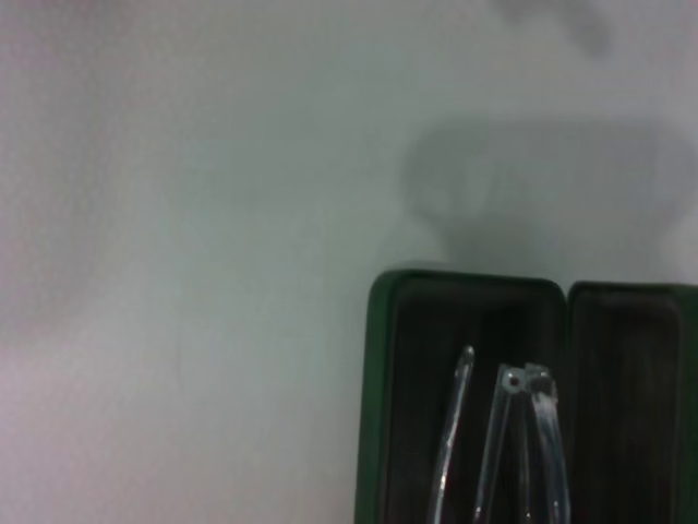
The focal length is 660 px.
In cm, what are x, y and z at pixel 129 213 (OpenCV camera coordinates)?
(-7.2, -1.6, 21.1)

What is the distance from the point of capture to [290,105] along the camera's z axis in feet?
0.731

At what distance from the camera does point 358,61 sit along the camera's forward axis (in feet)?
0.751

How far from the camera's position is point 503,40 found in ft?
0.786

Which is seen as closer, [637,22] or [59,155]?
[59,155]

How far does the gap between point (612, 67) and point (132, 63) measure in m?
0.167

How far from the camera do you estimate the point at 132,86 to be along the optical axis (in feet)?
0.695

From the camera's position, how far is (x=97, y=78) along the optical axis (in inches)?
8.25

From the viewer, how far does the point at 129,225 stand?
211mm

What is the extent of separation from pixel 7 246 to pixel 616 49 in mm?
219

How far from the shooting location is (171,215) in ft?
0.700

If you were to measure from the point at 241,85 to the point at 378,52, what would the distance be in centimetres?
4.9

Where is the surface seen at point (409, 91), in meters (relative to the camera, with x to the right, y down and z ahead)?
(0.018, -0.060, 0.229)

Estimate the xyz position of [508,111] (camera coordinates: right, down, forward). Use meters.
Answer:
(0.054, -0.054, 0.234)

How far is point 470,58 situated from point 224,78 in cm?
8.7

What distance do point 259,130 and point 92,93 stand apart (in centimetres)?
5.2

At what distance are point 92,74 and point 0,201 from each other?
0.048m

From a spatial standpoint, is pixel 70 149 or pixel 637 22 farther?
pixel 637 22

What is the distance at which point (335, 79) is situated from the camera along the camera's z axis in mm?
226

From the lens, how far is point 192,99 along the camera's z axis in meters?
0.216
